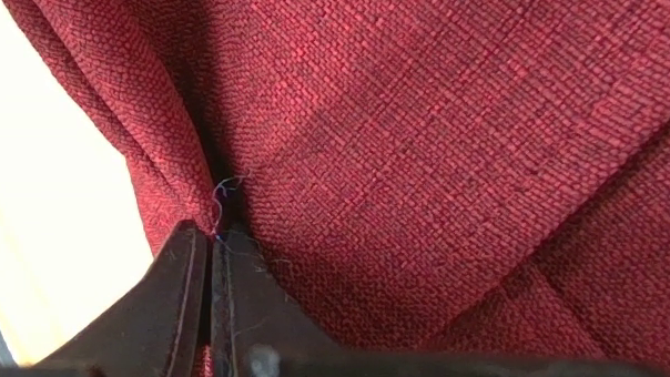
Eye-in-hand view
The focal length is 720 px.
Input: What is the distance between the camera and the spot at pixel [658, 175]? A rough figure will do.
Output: Looks like 0.10 m.
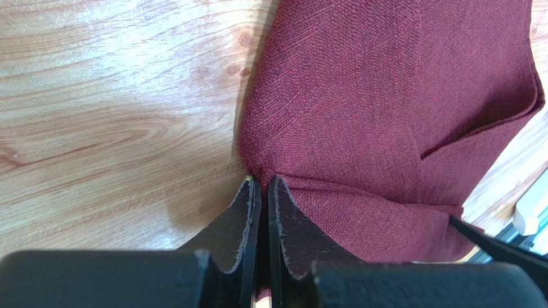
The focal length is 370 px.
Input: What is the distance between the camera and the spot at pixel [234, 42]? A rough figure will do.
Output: Looks like 0.12 m.
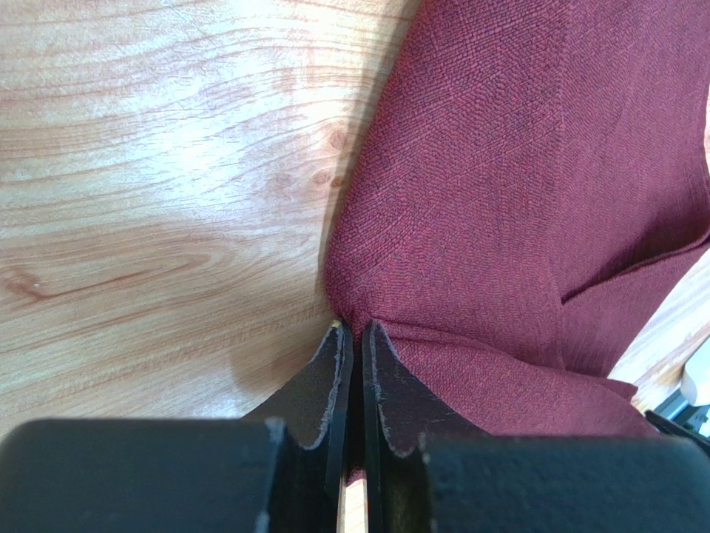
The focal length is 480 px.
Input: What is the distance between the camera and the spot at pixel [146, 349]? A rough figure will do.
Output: Looks like 0.12 m.
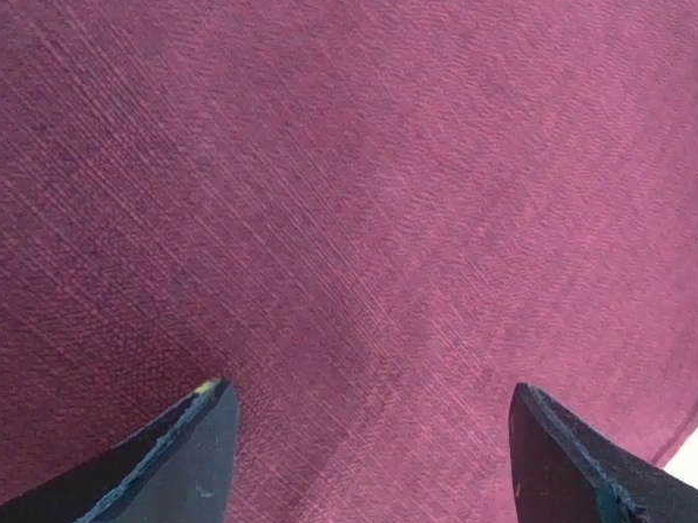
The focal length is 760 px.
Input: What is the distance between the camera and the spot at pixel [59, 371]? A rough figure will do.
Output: Looks like 0.13 m.
